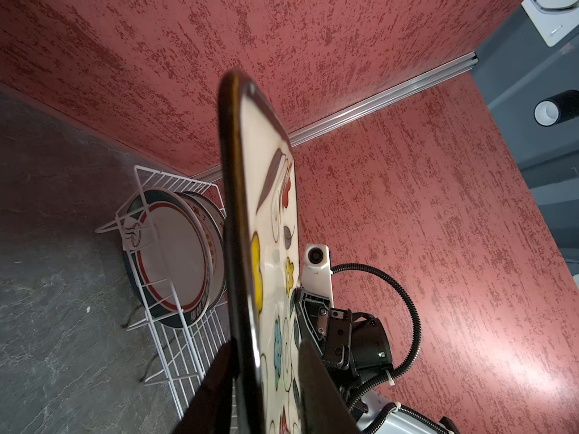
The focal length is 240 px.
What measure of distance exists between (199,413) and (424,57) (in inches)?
33.21

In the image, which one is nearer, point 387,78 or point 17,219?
point 17,219

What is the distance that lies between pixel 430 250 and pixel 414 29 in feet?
1.756

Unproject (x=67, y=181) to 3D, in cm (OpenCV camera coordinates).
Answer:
(-32.9, -5.0, 33.1)

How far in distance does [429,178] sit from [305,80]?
1.581 ft

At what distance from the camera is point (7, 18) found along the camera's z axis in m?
0.239

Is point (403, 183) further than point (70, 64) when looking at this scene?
Yes

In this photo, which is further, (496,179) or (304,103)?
(496,179)

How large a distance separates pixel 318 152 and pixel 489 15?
18.99 inches

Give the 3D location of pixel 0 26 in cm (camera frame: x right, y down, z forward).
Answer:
(-32.5, -20.0, 24.2)

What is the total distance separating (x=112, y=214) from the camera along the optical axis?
1.298 feet

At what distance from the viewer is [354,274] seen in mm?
782

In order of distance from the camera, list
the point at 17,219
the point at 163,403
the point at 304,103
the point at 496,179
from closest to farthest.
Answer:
1. the point at 17,219
2. the point at 163,403
3. the point at 304,103
4. the point at 496,179

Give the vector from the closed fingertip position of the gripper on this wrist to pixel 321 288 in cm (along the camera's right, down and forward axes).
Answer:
(5.1, 4.1, 24.7)

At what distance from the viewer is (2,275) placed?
0.737 feet

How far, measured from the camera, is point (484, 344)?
73.4 centimetres

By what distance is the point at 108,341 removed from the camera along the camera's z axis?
318 millimetres

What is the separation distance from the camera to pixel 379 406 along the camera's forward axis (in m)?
0.384

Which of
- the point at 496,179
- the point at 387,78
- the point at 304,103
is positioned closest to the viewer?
the point at 304,103

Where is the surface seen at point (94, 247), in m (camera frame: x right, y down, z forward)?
(-0.295, 0.044, 0.342)

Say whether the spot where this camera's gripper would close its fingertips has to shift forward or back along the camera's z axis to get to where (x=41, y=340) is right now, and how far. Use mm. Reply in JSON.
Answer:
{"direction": "forward", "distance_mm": 148}

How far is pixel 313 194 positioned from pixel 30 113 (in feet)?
2.206

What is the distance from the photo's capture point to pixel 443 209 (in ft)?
2.537

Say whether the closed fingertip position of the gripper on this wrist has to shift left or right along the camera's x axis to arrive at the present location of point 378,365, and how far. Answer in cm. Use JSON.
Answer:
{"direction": "right", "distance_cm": 12.8}

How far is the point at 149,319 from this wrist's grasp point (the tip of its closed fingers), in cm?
31.0

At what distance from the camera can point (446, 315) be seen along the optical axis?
748 mm

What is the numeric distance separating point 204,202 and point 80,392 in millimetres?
280
